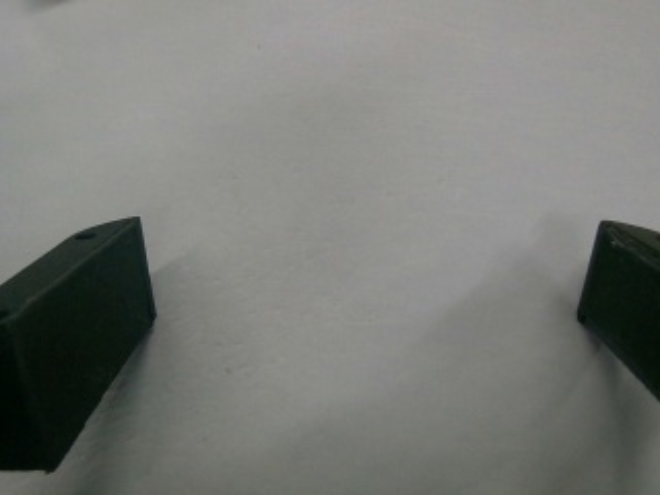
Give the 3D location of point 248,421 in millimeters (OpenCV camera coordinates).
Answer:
(-16, 34, 87)

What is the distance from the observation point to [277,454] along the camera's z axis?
3.34 inches

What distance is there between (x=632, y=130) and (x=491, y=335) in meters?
0.074

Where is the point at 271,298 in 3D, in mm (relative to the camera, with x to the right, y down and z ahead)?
(-13, 11, 98)

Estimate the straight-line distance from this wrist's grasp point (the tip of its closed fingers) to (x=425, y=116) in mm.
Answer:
45

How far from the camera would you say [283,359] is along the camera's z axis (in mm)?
93

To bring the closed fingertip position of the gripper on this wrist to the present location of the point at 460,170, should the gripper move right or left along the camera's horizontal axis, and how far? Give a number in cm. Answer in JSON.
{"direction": "right", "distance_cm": 2.1}

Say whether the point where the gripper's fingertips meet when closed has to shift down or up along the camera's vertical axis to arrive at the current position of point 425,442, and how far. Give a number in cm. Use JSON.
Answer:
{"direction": "down", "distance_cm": 3.2}

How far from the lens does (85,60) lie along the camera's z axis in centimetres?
12.6

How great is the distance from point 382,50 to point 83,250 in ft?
0.325

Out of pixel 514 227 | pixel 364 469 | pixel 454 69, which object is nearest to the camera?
pixel 364 469

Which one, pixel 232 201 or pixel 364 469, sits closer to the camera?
pixel 364 469

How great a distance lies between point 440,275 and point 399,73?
62mm

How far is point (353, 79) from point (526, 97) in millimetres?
49

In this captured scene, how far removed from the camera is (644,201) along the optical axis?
4.37 inches

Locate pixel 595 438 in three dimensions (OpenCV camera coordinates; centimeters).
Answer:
(5.3, 3.8, 8.7)

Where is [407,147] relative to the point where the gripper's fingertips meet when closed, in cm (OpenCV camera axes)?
(0.8, -3.2, 0.4)

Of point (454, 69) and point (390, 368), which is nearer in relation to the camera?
point (390, 368)

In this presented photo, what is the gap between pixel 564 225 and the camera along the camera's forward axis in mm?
108

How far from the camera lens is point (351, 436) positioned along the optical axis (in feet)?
0.284

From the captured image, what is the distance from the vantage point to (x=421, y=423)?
3.46 inches

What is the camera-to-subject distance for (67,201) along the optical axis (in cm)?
10.7

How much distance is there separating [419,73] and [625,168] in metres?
0.061

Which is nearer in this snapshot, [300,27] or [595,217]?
[595,217]

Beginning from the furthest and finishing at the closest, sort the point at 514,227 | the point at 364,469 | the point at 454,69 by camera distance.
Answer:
the point at 454,69 > the point at 514,227 > the point at 364,469

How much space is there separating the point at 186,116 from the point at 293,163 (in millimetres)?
32

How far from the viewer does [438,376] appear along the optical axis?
3.62 inches
